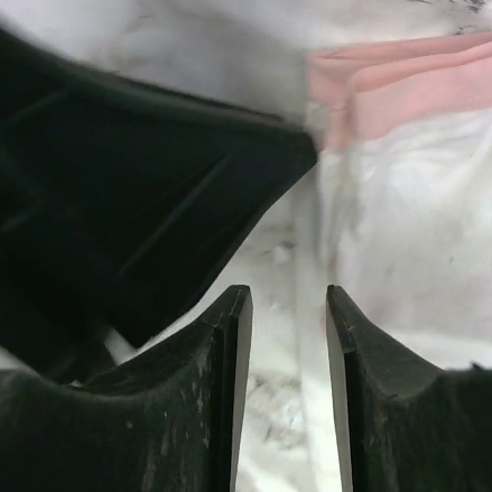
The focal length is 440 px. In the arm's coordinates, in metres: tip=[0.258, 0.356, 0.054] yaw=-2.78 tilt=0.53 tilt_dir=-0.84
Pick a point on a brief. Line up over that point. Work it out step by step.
Brief: at (437, 224)
Going straight down, the gripper lands at: (313, 248)
Gap right in the image ≈ 0.049 m
Gap up in the image ≈ 0.019 m
Image right, in the arm's axes = (cos(yaw), sin(yaw)) = (cos(-2.78), sin(-2.78)) = (-0.935, -0.354)
Image up, in the arm's axes = (-sin(yaw), cos(yaw)) = (0.354, -0.935)
Move = gap right * image right + gap up * image up = 0.049 * (-0.935, -0.354) + 0.019 * (0.354, -0.935) = (-0.039, -0.035) m
New position = tip + move = (0.258, 0.356) + (-0.039, -0.035) = (0.219, 0.321) m
Length of the move = sqrt((-0.039)^2 + (-0.035)^2) = 0.052 m
Lined up before the move (within 0.02 m)? 0.052 >= 0.02, so no
